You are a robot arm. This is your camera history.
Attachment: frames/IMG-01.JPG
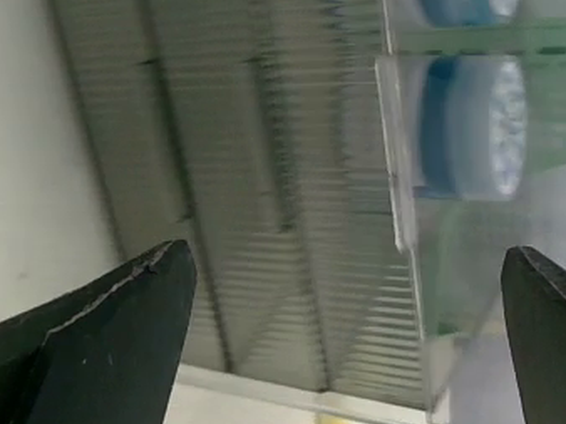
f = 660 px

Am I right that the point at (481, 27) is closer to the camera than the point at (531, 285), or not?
no

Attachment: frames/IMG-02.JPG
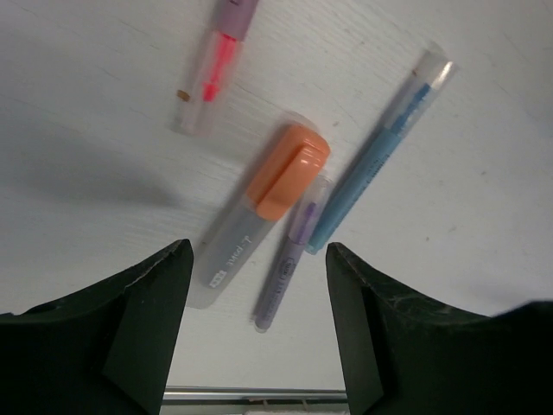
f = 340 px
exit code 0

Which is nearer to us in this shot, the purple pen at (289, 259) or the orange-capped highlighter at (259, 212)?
the orange-capped highlighter

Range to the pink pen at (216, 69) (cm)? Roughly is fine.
approximately 13 centimetres

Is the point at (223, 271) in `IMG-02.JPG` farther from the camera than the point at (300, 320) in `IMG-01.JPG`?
no

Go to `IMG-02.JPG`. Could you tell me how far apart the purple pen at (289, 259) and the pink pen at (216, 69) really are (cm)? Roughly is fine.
approximately 11 centimetres

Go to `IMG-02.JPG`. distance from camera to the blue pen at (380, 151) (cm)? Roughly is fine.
approximately 17 centimetres

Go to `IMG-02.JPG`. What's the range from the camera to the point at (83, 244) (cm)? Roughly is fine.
approximately 16 centimetres

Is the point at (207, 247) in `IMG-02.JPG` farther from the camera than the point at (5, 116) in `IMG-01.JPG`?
no

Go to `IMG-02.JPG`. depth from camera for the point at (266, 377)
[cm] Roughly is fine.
approximately 29 centimetres

